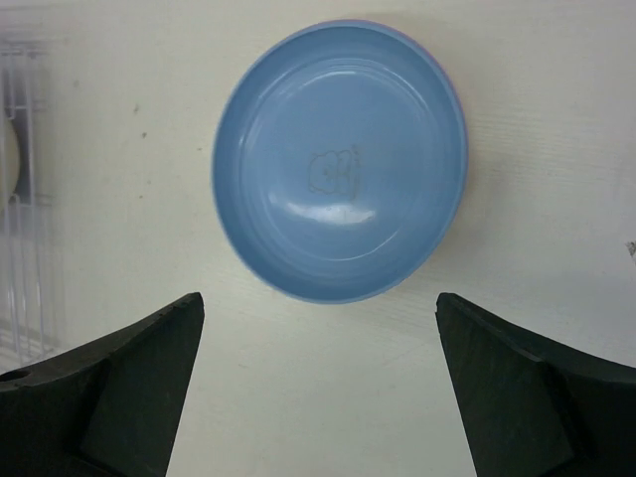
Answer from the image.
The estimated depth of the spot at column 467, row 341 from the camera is 0.12 m.
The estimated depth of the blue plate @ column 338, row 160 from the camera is 0.31 m.
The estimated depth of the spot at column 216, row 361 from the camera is 0.40 m.
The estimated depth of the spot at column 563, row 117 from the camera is 0.26 m.
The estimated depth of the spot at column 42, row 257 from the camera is 0.48 m.
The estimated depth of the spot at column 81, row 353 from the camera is 0.09 m.
